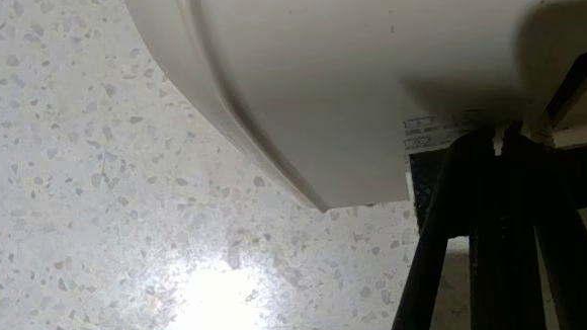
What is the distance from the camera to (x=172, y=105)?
24.7cm

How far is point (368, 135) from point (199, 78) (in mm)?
32

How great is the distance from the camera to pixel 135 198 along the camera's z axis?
0.245m

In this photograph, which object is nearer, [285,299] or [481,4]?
[481,4]

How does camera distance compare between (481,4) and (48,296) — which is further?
(48,296)

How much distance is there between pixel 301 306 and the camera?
232mm

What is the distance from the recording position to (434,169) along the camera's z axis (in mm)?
120

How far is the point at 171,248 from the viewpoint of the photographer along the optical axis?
0.792ft

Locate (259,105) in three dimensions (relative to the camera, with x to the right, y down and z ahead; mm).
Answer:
(-4, -8, 93)

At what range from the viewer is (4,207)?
252mm

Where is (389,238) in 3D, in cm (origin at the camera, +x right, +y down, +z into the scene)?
(3.4, 2.6, 23.0)

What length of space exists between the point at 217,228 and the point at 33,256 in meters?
0.064

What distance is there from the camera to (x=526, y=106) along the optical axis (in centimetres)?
10.0

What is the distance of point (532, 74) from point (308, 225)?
15.3 cm

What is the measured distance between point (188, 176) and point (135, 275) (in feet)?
0.128

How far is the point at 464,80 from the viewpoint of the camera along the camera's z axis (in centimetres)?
8.7

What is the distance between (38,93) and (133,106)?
0.109 ft

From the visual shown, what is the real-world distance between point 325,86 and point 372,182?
2.74 inches

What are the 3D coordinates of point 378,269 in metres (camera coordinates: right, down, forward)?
(0.030, 0.037, 0.229)

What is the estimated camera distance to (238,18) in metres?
0.082
